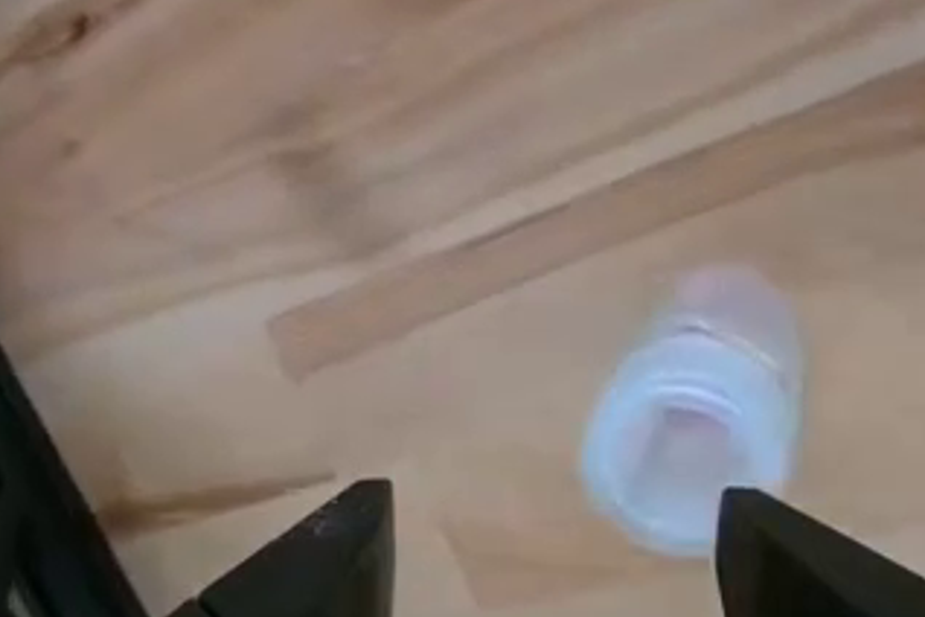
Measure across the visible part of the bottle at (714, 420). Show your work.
Actual span: about 3.1 cm
Endpoints: (625, 352), (789, 478)
Span in the image = sqrt((789 - 625)^2 + (478 - 352)^2) = 207 px
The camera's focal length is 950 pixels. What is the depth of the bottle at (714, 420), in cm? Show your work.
Distance from the camera = focal length * actual span / span in the image = 950 * 3.1 / 207 = 14.2 cm
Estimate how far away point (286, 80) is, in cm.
21.0
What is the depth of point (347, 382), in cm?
23.2
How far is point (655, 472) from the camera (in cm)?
14.4
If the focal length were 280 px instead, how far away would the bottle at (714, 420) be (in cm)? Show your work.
Distance from the camera = focal length * actual span / span in the image = 280 * 3.1 / 207 = 4.2 cm
